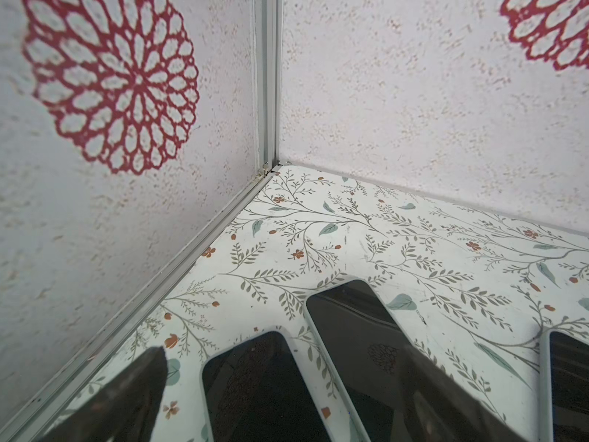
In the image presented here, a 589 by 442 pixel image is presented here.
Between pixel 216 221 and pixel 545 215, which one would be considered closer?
pixel 216 221

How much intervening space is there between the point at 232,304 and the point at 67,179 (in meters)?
0.17

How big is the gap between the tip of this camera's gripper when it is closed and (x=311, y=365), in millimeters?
128

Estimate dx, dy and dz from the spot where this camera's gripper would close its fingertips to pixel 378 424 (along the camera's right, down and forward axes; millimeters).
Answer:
(63, 79, 79)

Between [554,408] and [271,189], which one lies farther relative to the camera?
[271,189]

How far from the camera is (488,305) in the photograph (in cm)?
26.2

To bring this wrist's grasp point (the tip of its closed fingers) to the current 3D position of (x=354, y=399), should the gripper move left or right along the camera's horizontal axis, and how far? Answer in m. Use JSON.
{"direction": "right", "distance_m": 0.049}

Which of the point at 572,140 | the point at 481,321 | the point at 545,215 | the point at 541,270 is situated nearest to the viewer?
the point at 481,321

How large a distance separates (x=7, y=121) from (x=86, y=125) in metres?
0.05

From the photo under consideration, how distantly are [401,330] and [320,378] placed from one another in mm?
81

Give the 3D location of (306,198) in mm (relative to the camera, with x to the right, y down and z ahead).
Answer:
(15, -32, 382)

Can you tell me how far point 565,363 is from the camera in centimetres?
21.4

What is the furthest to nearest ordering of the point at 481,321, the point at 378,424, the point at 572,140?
the point at 572,140 > the point at 481,321 > the point at 378,424

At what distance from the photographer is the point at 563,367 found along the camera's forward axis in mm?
212

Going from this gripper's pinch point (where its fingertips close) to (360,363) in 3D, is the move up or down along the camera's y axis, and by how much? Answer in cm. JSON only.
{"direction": "down", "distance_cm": 5.5}

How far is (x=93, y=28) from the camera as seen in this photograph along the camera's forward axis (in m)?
0.19

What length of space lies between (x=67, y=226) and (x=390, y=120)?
1.422 ft

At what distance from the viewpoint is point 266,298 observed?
24.9 cm

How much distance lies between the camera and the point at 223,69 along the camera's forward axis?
1.112 feet

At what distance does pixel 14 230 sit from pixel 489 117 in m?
0.54

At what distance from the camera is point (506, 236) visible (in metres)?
0.34

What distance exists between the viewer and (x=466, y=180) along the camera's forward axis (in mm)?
413

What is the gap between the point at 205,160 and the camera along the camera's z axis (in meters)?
0.35

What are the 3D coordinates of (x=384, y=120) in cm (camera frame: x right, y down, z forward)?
(14.3, -15.3, 40.9)

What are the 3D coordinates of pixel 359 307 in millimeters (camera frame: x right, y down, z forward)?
(59, 76, 236)

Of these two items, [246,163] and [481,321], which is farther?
[246,163]

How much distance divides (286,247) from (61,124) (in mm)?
232
